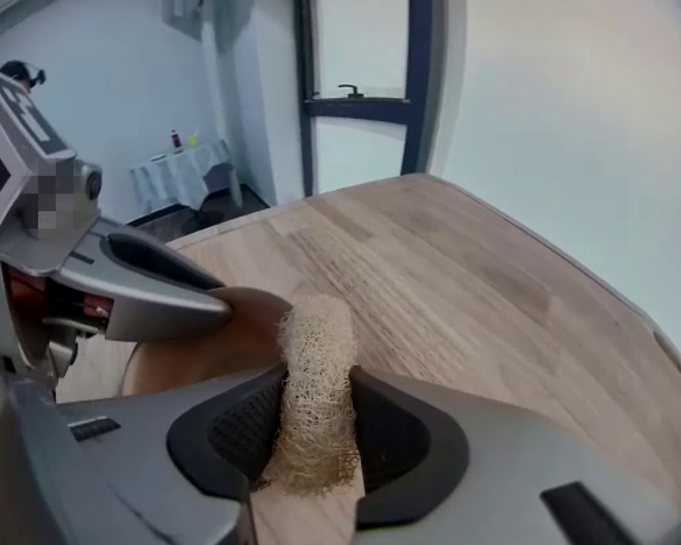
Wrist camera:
Q: Order the spot at [271, 128] and the spot at [459, 134] by distance to the camera: which is closest? Answer in a sentence.
A: The closer one is the spot at [459, 134].
Q: Between the spot at [424, 235] and the spot at [303, 324], which is at greater depth? Answer in a sentence.
A: The spot at [424, 235] is the farther one.
Q: i need the depth for the spot at [209, 111]
Tell me briefly.
A: Approximately 136.2 centimetres.
Q: Checking: how far is the spot at [166, 206] from my camera right now? Tell me briefly.
A: About 172.5 centimetres from the camera.
Q: What's the camera depth reading for the spot at [338, 393]? Tell me briefly.
A: Approximately 9.6 centimetres.
Q: Find the real distance, not the image one, between the spot at [271, 128] and the spot at [459, 134]. Tell me briefly.
A: About 109.7 centimetres apart.
Q: How much distance lies between the spot at [209, 111] and the spot at [338, 393], point to point? Tell me briefly.
A: Around 233.9 centimetres.
Q: Let me check the distance from the spot at [424, 235] to the spot at [303, 324]. Tell me briefly.
A: Straight line: 23.3 centimetres.
